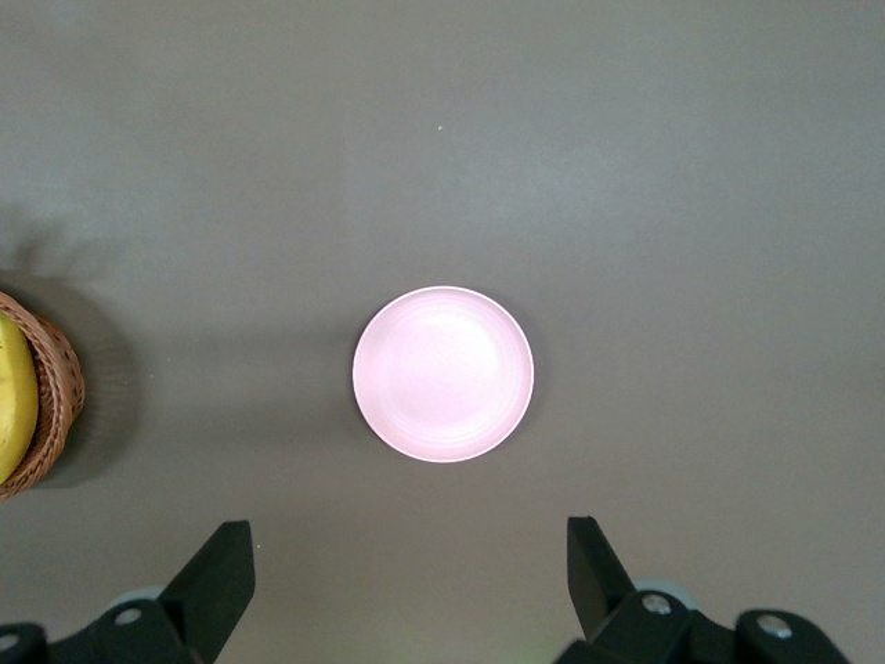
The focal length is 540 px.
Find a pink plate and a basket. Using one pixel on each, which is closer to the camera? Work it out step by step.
Pink plate: pixel (443, 375), depth ≈ 59.9 cm
Basket: pixel (56, 388), depth ≈ 53.8 cm
Compare the depths: 53.8 < 59.9
Closer: basket
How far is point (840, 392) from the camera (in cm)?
60.8
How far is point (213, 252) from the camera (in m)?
0.591
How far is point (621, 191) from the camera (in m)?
0.578
